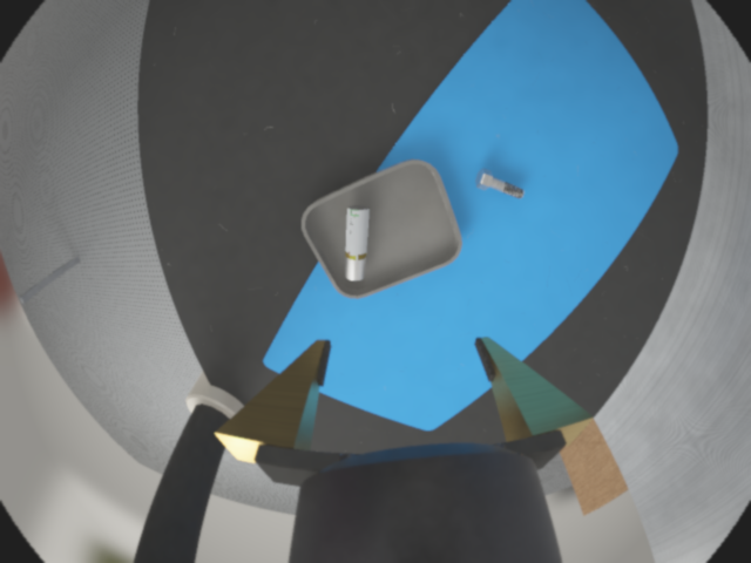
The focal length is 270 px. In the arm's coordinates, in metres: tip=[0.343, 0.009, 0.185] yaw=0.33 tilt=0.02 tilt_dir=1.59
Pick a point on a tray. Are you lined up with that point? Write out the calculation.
Tray: pixel (394, 230)
Where the gripper would land: (393, 254)
Error right in the image ≈ 0.001 m
Error up in the image ≈ 0.018 m
Image right, in the arm's axes = (cos(yaw), sin(yaw)) = (cos(0.33), sin(0.33)) = (0.946, 0.324)
Image up, in the arm's axes = (-sin(yaw), cos(yaw)) = (-0.324, 0.946)
Move = error right × image right + error up × image up = 0.001 × (0.946, 0.324) + 0.018 × (-0.324, 0.946) = (-0.005, 0.017) m
Target = tip + move = (0.343, 0.009) + (-0.005, 0.017) = (0.338, 0.026) m
Distance to move = √((-0.005)² + 0.017²) = 0.018 m
Lined up (within 0.02 m)? 0.018 < 0.02, so yes
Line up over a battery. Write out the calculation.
Battery: pixel (356, 242)
Where the gripper would land: (393, 254)
Error right in the image ≈ -0.025 m
Error up in the image ≈ 0.015 m
Image right, in the arm's axes = (cos(yaw), sin(yaw)) = (cos(0.33), sin(0.33)) = (0.946, 0.324)
Image up, in the arm's axes = (-sin(yaw), cos(yaw)) = (-0.324, 0.946)
Move = error right × image right + error up × image up = -0.025 × (0.946, 0.324) + 0.015 × (-0.324, 0.946) = (-0.029, 0.006) m
Target = tip + move = (0.343, 0.009) + (-0.029, 0.006) = (0.314, 0.015) m
Distance to move = √((-0.029)² + 0.006²) = 0.030 m
Already lined up (within 0.02 m)? 0.030 ≥ 0.02, so no
